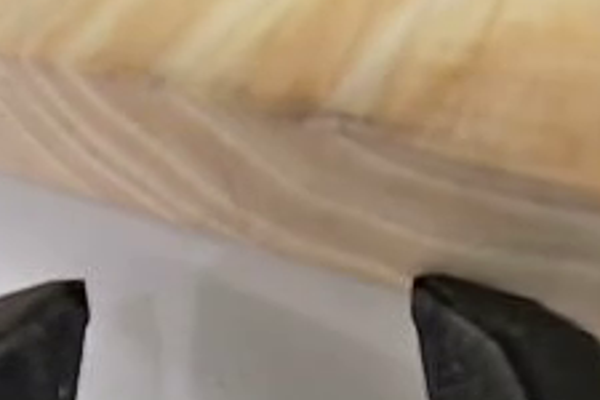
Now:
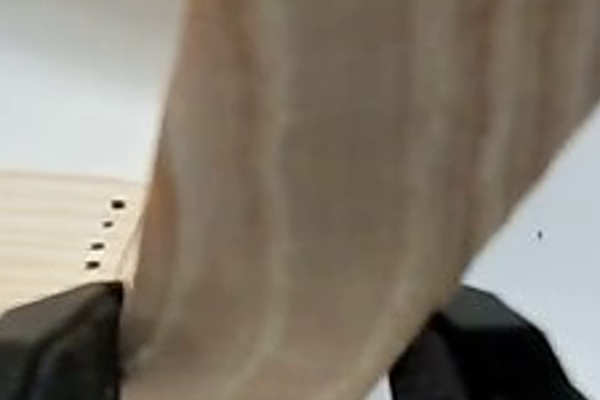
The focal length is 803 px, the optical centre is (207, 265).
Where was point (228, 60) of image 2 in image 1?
moved
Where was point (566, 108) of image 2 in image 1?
moved
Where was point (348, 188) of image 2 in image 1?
moved
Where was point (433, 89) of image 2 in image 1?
moved
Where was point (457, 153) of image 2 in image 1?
moved
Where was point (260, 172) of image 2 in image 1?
moved
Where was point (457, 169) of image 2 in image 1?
moved
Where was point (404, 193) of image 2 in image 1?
moved
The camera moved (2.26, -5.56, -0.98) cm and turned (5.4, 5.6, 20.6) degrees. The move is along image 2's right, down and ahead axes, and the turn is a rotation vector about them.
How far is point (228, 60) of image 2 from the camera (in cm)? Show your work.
Match in image 1: it moved, so can't triangulate
Depth by eye ≈ 5.9 cm
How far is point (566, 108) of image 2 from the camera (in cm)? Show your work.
Match in image 1: it moved, so can't triangulate
Depth by eye ≈ 5.7 cm
